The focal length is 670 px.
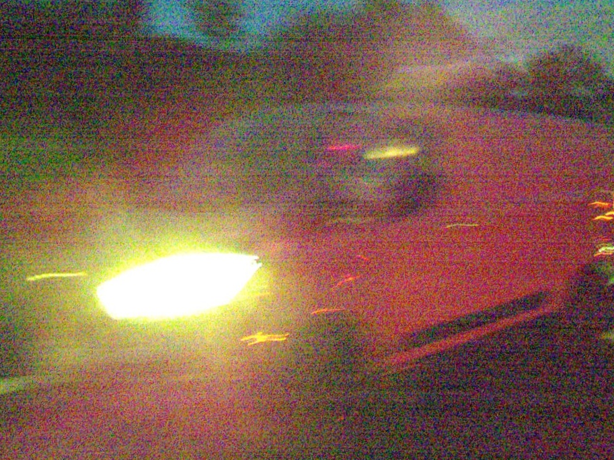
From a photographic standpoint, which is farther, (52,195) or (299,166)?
(52,195)

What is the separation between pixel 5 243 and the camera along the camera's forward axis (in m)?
11.2

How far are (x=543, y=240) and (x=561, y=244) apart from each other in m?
0.29

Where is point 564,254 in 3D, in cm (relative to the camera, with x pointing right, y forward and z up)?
(196, 512, -17)

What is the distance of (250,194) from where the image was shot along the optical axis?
4.59 meters

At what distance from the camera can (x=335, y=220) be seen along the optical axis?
377 centimetres

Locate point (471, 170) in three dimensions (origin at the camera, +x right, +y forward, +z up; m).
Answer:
(1.14, 4.62, 0.40)

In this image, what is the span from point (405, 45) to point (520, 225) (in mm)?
22802

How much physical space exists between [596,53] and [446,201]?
184ft

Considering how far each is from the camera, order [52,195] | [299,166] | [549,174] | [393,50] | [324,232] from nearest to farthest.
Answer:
1. [324,232]
2. [299,166]
3. [549,174]
4. [52,195]
5. [393,50]

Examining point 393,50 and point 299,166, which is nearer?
point 299,166

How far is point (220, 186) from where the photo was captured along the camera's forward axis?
201 inches

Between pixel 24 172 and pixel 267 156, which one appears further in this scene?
pixel 24 172

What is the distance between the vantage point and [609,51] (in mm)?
55531

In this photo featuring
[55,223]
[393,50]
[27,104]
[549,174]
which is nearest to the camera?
[549,174]

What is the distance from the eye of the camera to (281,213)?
3.96 meters

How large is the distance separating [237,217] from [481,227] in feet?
5.20

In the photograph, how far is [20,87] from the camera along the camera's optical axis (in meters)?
16.1

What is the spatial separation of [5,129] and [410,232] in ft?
44.9

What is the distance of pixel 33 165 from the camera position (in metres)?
14.4

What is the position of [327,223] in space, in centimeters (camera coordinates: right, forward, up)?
(11, 374, 4)

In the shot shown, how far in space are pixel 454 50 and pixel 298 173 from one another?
22.4 metres

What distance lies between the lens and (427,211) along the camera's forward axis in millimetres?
4120
